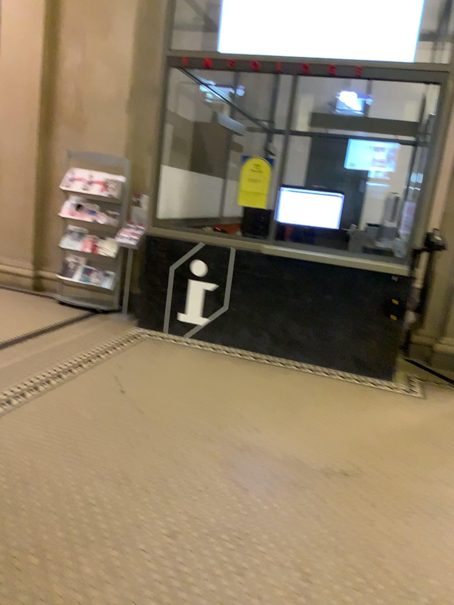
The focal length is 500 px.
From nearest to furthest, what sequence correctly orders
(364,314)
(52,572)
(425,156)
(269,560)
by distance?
1. (52,572)
2. (269,560)
3. (425,156)
4. (364,314)

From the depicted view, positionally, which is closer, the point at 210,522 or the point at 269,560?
the point at 269,560

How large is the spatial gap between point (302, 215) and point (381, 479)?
2483mm

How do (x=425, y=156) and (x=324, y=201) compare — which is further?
(x=324, y=201)

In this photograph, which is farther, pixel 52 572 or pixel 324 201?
pixel 324 201

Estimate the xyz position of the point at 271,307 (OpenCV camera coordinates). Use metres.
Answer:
(0.41, 0.10, 4.45)

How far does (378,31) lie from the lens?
4227 millimetres

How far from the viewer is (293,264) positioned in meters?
4.33

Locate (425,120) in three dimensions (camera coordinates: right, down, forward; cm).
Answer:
(157, -138, 393)

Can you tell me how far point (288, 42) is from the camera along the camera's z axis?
4484 millimetres

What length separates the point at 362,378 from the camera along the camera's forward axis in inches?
167

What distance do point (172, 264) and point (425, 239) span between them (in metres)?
2.22

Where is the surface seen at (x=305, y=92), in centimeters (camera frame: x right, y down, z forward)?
(68, -176, 433)

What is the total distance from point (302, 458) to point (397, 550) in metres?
0.75

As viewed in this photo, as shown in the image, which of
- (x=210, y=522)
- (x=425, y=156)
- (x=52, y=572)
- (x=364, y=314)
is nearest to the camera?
(x=52, y=572)

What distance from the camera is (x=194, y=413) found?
3193 millimetres

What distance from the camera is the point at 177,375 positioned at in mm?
3814

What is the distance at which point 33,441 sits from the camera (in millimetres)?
2615

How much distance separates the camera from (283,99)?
438 centimetres

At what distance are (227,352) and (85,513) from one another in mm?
2511

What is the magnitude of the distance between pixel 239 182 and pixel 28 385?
2.46 m

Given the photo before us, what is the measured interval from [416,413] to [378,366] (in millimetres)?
642

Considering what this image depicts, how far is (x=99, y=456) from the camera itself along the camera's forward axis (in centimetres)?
256
